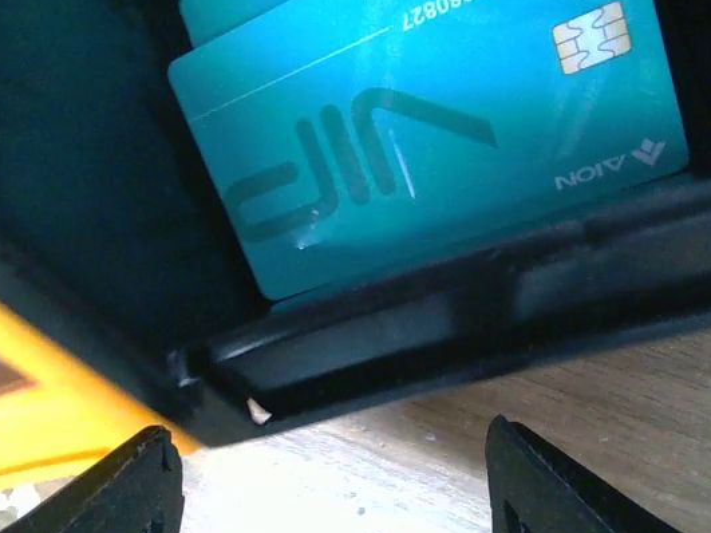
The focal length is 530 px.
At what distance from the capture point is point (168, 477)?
0.094m

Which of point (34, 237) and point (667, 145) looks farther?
point (667, 145)

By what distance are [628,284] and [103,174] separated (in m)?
0.081

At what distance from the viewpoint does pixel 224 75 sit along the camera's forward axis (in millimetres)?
103

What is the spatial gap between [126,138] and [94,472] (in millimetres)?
55

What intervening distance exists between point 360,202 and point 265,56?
34 millimetres

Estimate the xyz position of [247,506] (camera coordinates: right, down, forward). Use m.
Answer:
(-0.028, 0.062, 0.134)

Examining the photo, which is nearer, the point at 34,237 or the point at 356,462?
the point at 34,237

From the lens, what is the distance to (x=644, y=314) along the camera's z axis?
0.077m

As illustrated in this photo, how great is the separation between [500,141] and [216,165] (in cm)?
5.6

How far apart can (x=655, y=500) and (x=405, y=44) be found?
0.335ft

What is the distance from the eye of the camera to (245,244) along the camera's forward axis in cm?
11.1

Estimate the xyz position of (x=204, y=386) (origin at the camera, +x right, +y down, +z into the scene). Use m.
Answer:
(-0.024, 0.019, 0.083)

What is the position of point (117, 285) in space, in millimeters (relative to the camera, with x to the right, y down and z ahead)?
(-36, 3, 77)

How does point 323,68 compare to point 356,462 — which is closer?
point 323,68

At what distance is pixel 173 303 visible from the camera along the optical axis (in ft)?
0.289

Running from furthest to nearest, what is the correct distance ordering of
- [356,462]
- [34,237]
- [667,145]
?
[356,462] > [667,145] > [34,237]

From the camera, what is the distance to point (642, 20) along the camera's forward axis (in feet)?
0.287

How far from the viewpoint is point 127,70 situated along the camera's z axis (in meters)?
0.097

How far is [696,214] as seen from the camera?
0.067m

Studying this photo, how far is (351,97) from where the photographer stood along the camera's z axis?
100mm

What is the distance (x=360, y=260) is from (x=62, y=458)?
7.0 cm

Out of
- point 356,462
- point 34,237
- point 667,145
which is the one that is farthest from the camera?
point 356,462
